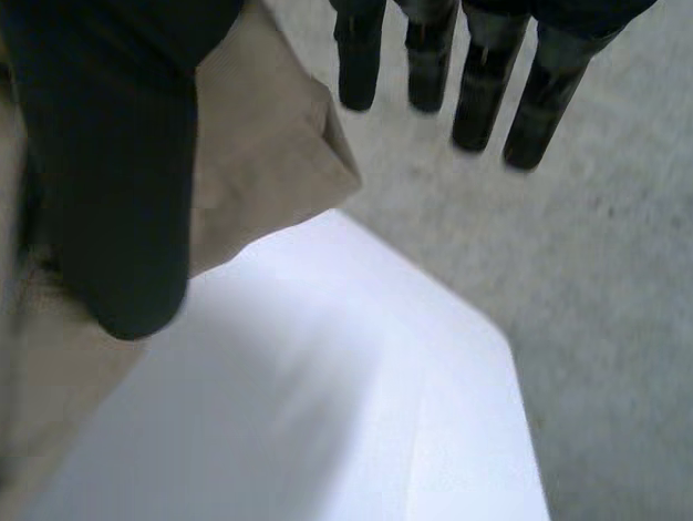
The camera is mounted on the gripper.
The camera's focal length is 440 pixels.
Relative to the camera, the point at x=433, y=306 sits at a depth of 55.3 cm.
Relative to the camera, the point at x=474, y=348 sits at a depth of 51.9 cm.
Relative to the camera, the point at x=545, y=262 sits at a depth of 58.8 cm.
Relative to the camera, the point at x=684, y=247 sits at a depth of 54.3 cm.
